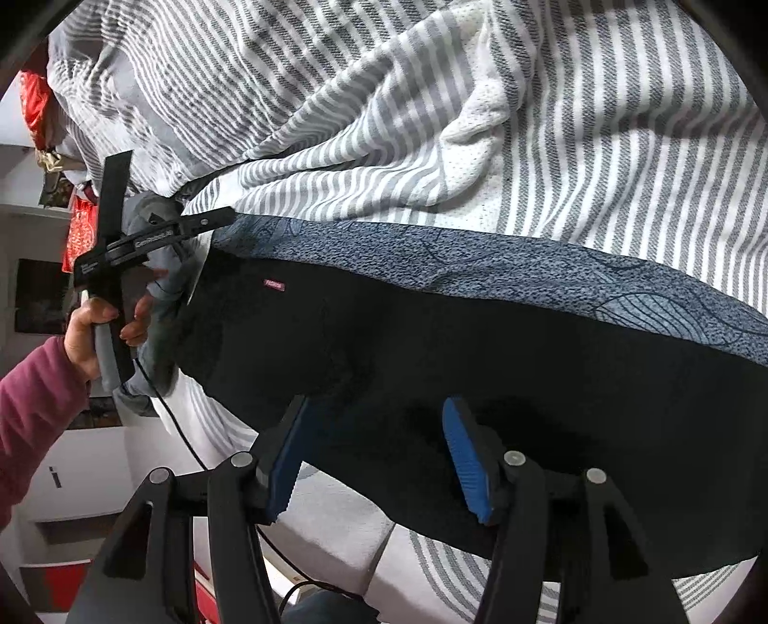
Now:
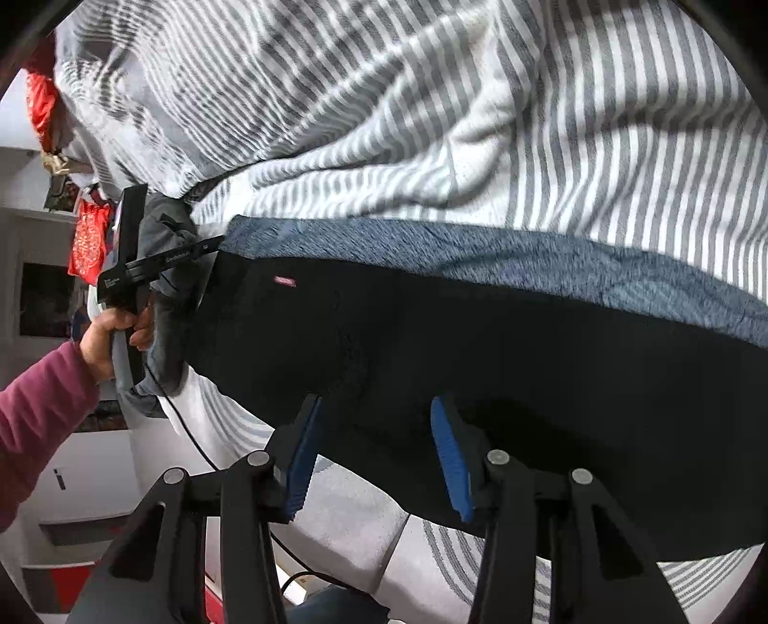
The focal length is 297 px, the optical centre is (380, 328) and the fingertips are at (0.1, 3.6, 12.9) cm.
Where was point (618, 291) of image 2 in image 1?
[613, 305]
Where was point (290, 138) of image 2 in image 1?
[277, 137]
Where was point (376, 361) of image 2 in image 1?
[364, 368]
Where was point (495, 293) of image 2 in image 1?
[485, 304]
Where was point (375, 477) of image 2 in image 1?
[361, 484]
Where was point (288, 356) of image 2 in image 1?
[277, 360]
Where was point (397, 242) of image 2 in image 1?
[385, 246]
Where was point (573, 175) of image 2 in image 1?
[569, 179]
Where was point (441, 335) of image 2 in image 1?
[429, 346]
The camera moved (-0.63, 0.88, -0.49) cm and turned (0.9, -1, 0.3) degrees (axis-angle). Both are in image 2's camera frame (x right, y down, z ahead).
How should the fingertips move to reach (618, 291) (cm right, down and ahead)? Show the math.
Same point in image 1: (613, 305)
Lens distortion: too large to triangulate
Depth by eye ≈ 13.0 cm
Right of the camera ≈ 13.8 cm
Down from the camera ≈ -2.1 cm
Offset = (right, down, depth) - fingertips = (13.8, -2.1, 13.0) - (0.1, 3.6, 12.9) = (13.7, -5.7, 0.1) cm
Between the fingers? no
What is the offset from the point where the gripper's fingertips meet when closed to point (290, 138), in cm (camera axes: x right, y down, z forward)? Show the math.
Same point in image 1: (277, 137)
Lens distortion: too large to triangulate
Depth by eye ≈ 23.8 cm
Right of the camera ≈ -8.9 cm
Down from the camera ≈ -18.7 cm
Offset = (right, down, depth) - fingertips = (-8.9, -18.7, 23.8) - (0.1, 3.6, 12.9) = (-9.0, -22.3, 10.9) cm
Between the fingers? no
